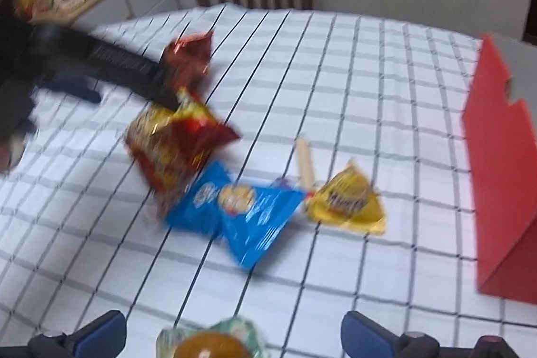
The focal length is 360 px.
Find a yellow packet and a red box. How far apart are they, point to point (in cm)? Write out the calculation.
Yellow packet: at (348, 198), depth ≈ 24.3 cm
Red box: at (529, 174), depth ≈ 14.9 cm
Gap in the image plane ≈ 8.8 cm
Depth gap = 24.3 - 14.9 = 9.4 cm
Distance = √(gap in the image plane² + depth gap²) = √(8.8² + 9.4²) = 12.9 cm
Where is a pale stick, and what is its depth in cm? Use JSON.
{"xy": [307, 160], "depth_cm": 29.7}
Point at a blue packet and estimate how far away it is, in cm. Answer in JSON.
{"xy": [243, 213], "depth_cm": 24.6}
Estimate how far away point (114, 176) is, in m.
0.340
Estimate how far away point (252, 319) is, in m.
0.234
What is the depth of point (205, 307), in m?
0.245
